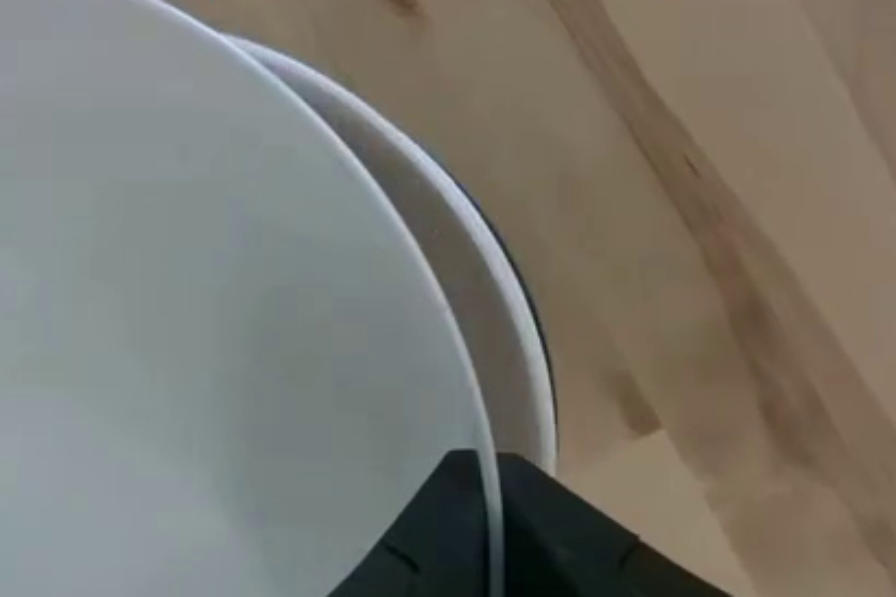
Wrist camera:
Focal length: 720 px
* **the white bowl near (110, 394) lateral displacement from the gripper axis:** left by 7.0 cm
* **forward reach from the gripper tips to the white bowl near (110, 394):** 2.4 cm
